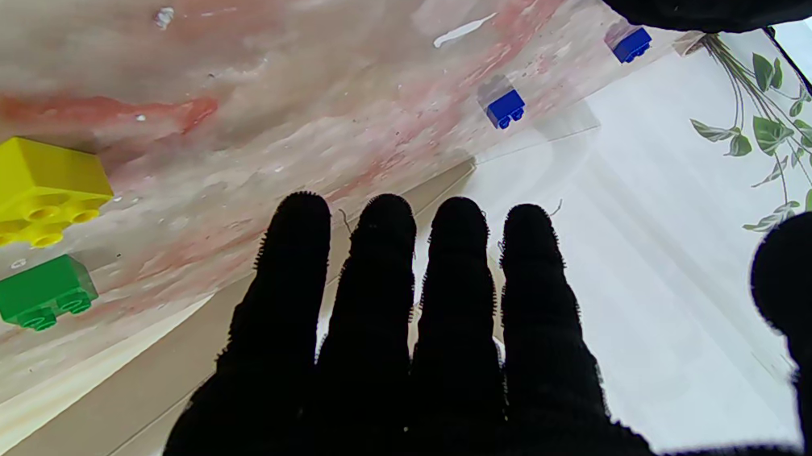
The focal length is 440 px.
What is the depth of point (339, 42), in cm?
19.1
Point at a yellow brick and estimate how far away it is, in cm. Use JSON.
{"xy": [34, 189], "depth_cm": 13.5}
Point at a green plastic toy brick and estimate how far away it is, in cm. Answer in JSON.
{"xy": [52, 290], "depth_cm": 21.4}
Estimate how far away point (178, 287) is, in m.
0.367
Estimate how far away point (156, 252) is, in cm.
28.0
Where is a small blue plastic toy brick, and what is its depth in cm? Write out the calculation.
Pixel: (632, 47)
Edges: (617, 57), (649, 35)
Apparent size = sqrt((649 - 617)^2 + (57 - 35)^2) = 39 px
True size: about 4.3 cm
Distance = focal length * true size / apparent size = 440 * 4.3 / 39 = 48.5 cm
